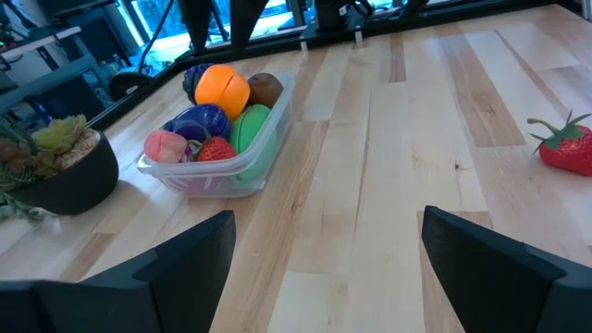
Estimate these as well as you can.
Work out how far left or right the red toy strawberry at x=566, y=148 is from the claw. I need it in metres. right by 0.172 m
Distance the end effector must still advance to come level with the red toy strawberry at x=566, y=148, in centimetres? 9.9 cm
